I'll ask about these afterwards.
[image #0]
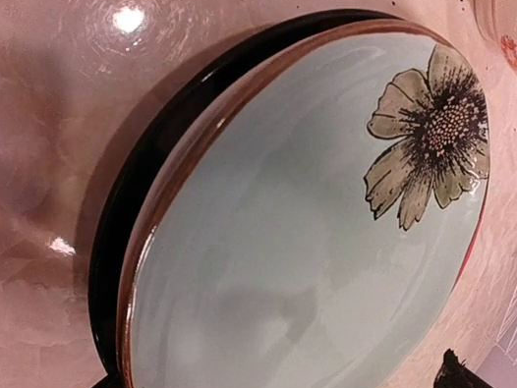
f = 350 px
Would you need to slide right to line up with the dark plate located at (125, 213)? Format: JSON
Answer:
{"result": false}
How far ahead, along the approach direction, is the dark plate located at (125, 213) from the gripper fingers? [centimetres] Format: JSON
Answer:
{"result_cm": 1.5}
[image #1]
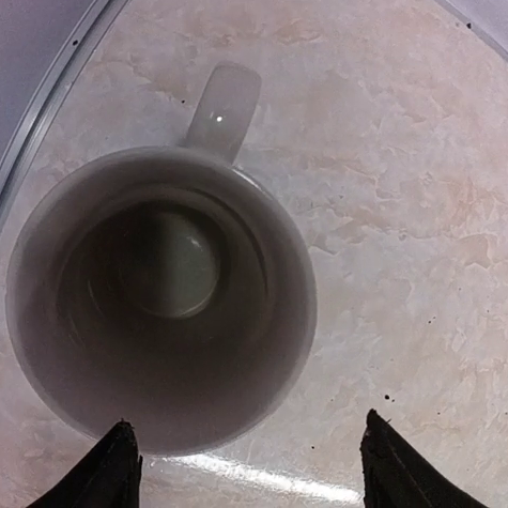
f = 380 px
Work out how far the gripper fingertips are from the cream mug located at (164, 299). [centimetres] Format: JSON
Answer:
{"result_cm": 15.1}
